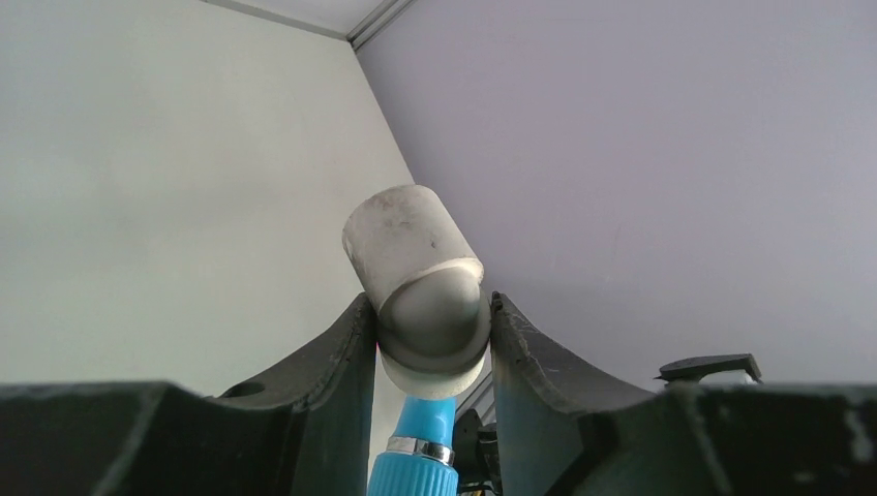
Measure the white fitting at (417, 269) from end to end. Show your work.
True span ≈ 6.6 cm
Endpoints: (390, 189), (459, 391)
Span in pixels = √((459 − 390)² + (391 − 189)²) = 213 px
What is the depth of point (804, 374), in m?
0.69
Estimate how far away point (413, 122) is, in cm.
92.7
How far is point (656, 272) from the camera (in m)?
0.77
